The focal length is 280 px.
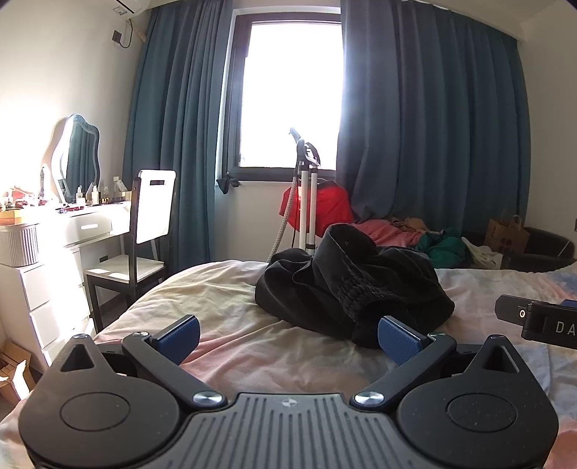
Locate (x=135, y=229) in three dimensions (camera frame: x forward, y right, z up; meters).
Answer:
(1.148, -0.712, 0.032)

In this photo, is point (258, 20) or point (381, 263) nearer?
point (381, 263)

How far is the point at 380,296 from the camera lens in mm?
370

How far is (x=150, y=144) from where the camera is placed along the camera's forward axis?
1757 millimetres

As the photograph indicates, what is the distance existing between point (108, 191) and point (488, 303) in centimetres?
201.1

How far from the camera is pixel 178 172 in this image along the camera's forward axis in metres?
1.790

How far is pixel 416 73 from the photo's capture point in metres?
1.543

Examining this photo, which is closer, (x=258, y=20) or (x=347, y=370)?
(x=347, y=370)

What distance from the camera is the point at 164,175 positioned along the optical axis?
130.7 cm

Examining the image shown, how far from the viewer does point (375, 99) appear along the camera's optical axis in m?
1.613

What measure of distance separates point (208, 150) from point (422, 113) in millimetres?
1466

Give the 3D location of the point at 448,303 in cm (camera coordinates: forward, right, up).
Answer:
(49.4, 33.5, -14.0)

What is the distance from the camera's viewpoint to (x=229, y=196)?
6.160 feet

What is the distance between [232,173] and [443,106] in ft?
5.192

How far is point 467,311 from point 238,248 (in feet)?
5.241

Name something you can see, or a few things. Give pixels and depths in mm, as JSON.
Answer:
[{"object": "black garment", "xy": [346, 286], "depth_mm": 376}, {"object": "bed sheet", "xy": [220, 290], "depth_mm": 545}]

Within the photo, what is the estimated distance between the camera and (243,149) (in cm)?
195.5

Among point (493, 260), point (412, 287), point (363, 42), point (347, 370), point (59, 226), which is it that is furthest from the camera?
point (363, 42)
